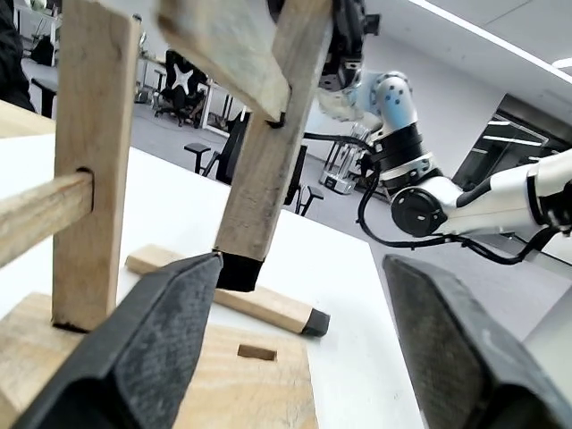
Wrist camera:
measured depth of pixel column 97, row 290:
20.0 cm
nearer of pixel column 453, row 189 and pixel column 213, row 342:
Pixel column 213, row 342
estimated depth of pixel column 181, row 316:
7.0 cm
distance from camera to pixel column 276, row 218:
18.0 cm
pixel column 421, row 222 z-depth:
34.2 cm
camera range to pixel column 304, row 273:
43.8 cm
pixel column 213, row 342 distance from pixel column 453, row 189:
32.4 cm
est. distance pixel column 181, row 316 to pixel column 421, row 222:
33.3 cm
